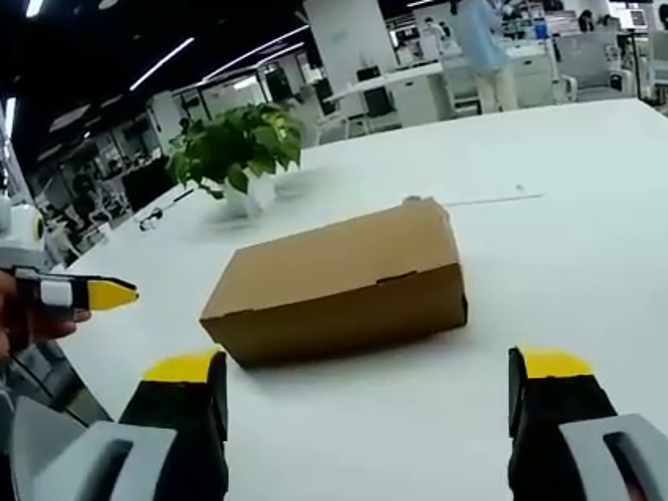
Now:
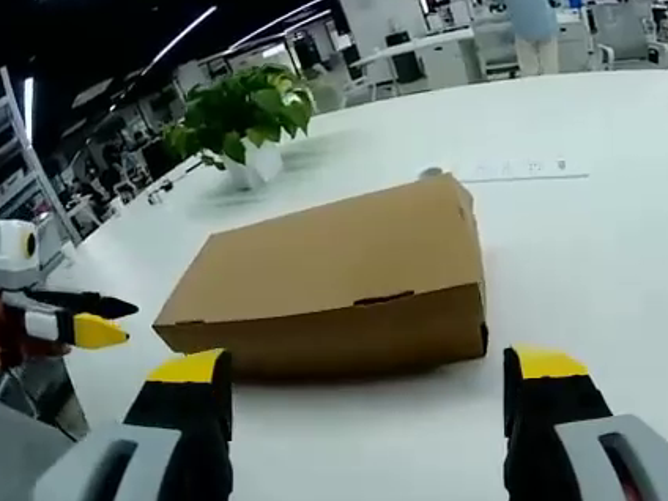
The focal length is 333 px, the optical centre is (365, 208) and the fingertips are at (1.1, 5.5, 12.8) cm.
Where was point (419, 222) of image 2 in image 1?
[414, 231]
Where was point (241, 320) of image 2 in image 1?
[286, 304]
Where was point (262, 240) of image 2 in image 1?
[278, 252]
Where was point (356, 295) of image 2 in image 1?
[376, 277]
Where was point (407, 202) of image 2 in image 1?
[398, 219]
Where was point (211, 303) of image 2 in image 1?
[252, 297]
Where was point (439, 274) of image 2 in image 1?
[431, 261]
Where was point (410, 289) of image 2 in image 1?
[413, 270]
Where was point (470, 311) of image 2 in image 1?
[453, 286]
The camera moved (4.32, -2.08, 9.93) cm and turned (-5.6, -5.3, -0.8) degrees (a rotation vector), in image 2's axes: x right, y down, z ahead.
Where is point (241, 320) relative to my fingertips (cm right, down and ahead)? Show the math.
Same point in image 1: (286, 304)
Lens distortion: too large to triangulate
Depth by eye ≈ 22.9 cm
Right of the camera ≈ -9.3 cm
Down from the camera ≈ 8.5 cm
Offset = (right, down, depth) - fingertips = (-9.3, 8.5, 22.9) - (1.1, 5.5, 12.8) = (-10.4, 3.0, 10.1) cm
If I closed now, would that point be between the fingertips? no
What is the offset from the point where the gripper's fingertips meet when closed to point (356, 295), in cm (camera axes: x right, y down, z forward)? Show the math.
Same point in image 1: (376, 277)
Lens distortion: small
Corrected for the turn = (376, 277) rotated by (5.6, 5.3, 0.8) degrees = (406, 244)
Shift in y = 244 - 295 = -51 px
Pixels from centre = 244 - 208 = 36 px
Depth = (focal length * move down - pixels from centre * move ahead) / shift = (333 * (-2.08) - 36 * 9.93) / (-51) = (-692.64 - 357.48) / (-51) = -1050.12 / (-51) = 20.6 cm
Right of the camera = (x - centre x) * depth / focal length = (356 - 365) * 20.6 / 333 = -0.6 cm
Down from the camera = (y - centre y) * depth / focal length = (295 - 208) * 20.6 / 333 = 5.4 cm
Offset = (right, down, depth) - fingertips = (-0.6, 5.4, 20.6) - (1.1, 5.5, 12.8) = (-1.7, -0.1, 7.8) cm
If I closed now, would that point be between the fingertips? no
